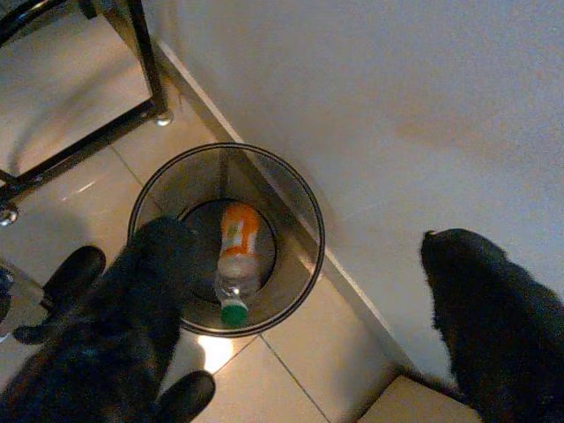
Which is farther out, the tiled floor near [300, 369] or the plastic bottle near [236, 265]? The tiled floor
